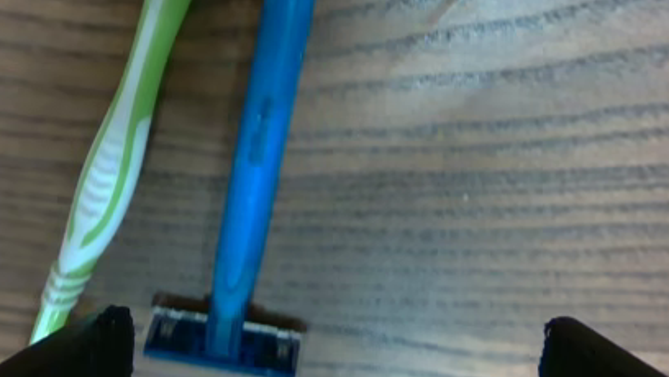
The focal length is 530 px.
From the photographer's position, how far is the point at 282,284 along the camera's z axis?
146 mm

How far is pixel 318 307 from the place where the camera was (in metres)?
0.148

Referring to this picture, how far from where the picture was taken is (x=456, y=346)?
15.3cm

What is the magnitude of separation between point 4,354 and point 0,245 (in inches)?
1.40

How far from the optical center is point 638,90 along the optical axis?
0.126 metres

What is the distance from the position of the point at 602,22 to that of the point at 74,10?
122 millimetres

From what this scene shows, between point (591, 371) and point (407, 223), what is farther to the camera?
point (407, 223)

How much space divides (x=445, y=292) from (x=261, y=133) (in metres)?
0.068

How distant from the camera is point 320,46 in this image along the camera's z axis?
0.402 ft

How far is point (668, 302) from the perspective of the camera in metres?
0.147

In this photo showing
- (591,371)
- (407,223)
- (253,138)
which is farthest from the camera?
(407,223)

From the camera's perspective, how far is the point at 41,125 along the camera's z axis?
0.130 metres

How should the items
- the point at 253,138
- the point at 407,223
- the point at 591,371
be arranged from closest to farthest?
the point at 591,371, the point at 253,138, the point at 407,223

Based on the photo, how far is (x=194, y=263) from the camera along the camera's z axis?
0.470 feet

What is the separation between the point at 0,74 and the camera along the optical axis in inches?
4.93

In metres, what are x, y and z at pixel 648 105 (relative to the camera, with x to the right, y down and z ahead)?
(0.076, -0.020, 0.127)

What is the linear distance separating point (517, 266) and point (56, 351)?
11.1 cm

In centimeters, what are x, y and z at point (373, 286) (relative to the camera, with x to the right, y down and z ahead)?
(1.0, 2.6, 14.6)

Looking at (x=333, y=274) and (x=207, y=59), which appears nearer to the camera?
(x=207, y=59)

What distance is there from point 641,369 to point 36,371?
7.9 cm

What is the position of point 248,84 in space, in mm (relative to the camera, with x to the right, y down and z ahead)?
(-19, -23, 115)

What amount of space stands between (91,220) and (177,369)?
56 mm

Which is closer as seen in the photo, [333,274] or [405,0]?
[405,0]
